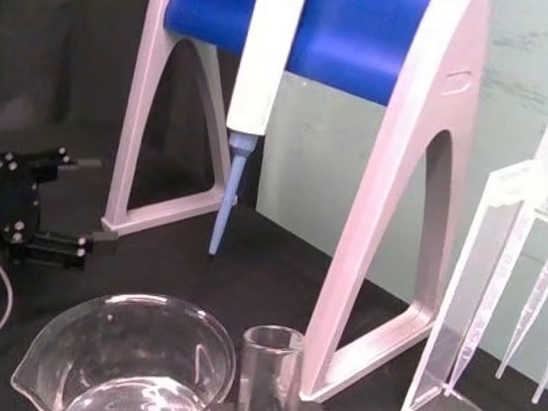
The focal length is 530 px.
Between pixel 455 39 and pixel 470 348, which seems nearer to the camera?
pixel 455 39

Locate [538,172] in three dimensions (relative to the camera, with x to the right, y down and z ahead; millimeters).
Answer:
(137, -16, 290)

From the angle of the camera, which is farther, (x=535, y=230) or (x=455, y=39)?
(x=535, y=230)

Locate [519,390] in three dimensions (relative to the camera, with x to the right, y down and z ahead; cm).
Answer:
(18.6, 14.1, 40.4)

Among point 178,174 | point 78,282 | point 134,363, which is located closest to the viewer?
point 134,363

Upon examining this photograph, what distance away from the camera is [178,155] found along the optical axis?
951 mm

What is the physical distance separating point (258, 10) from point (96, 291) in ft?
0.90

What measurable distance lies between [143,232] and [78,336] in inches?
12.18

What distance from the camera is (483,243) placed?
308 mm

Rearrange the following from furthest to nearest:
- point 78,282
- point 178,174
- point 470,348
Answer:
1. point 178,174
2. point 78,282
3. point 470,348

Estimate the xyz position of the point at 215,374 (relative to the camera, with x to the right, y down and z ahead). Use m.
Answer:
(-0.029, 0.085, 0.256)

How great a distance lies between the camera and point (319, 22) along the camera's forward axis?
14.12 inches

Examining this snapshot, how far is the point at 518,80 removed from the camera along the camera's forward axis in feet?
2.22

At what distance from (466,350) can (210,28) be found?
1.014 feet

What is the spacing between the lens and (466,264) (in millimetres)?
314

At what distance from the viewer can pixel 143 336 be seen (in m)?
0.27

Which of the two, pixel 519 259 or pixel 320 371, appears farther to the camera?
pixel 519 259

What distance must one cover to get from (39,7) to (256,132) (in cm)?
51.3

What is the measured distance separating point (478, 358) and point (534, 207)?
0.626ft

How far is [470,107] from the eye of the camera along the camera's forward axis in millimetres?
337

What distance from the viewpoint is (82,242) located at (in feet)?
1.18

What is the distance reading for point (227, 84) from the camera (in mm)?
923

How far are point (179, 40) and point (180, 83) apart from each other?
405mm
